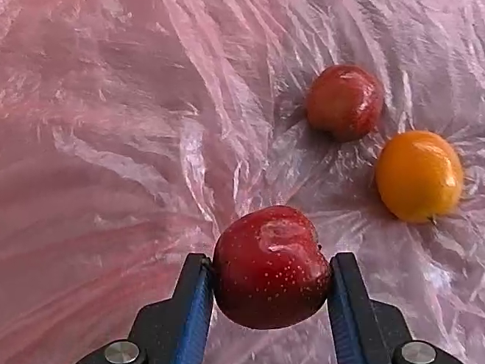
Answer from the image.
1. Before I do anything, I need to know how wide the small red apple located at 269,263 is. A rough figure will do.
For the small red apple located at 269,263, the width is 0.03 meters.
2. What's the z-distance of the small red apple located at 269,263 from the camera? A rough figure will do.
The small red apple located at 269,263 lies at roughly 0.11 meters from the camera.
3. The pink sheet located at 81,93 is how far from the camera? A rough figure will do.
The z-distance from the camera to the pink sheet is 0.18 meters.
